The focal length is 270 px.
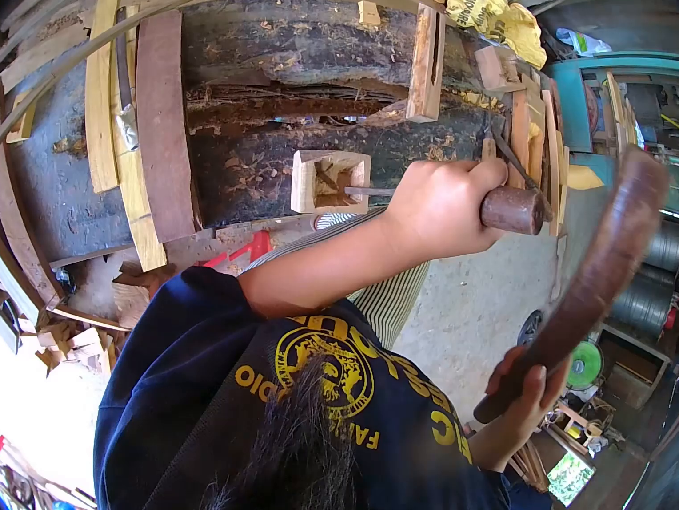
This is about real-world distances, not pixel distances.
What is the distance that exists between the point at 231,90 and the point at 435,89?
626 mm

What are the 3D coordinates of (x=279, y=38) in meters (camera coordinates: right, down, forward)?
(-0.095, -0.337, 0.319)

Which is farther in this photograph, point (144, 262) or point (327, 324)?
point (144, 262)

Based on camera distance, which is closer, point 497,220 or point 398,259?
point 497,220

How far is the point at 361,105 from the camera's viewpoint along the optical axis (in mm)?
597

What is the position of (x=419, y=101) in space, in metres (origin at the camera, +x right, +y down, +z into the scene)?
(0.129, -0.251, 0.382)

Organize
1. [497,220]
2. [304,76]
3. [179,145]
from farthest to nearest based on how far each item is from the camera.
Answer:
[304,76], [179,145], [497,220]

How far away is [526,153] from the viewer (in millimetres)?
480

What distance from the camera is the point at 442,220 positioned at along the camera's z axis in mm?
192

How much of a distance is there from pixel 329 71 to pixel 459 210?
33.6 centimetres

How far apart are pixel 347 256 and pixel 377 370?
105 millimetres

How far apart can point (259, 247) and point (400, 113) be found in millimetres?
639

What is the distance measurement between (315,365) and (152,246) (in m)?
0.30

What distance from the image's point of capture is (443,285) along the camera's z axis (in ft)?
4.74

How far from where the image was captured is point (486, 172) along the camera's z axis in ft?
0.56

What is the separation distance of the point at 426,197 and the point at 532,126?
54.5cm

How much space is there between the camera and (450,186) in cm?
18.0

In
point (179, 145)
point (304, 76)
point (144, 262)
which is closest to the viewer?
point (179, 145)

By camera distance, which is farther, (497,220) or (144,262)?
(144,262)

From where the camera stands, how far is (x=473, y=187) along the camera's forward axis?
17.1cm

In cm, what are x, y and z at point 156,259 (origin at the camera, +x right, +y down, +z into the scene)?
(-26.2, 0.6, 32.8)

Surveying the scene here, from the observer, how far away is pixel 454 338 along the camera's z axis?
1.64 metres

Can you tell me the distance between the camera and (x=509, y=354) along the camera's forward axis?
23.4 centimetres
